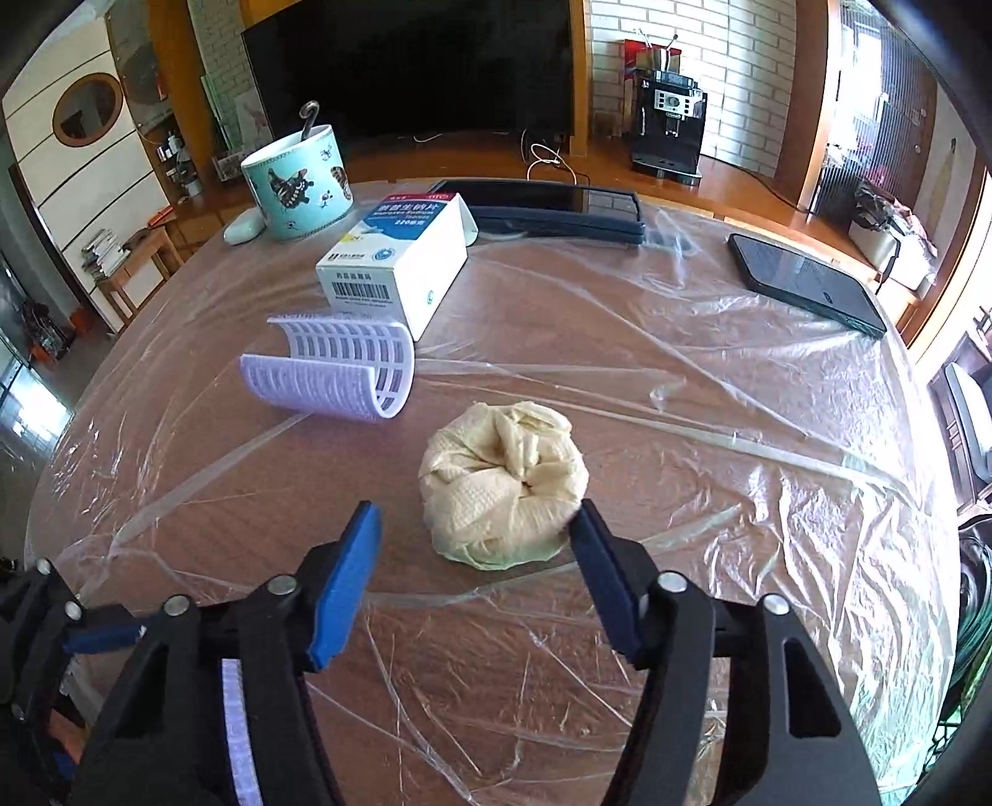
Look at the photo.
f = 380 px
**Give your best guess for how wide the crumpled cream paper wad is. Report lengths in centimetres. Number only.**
5

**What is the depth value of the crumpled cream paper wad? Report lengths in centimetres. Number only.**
11

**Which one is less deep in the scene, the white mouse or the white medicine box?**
white medicine box

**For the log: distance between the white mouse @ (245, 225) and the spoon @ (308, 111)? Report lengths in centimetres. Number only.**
15

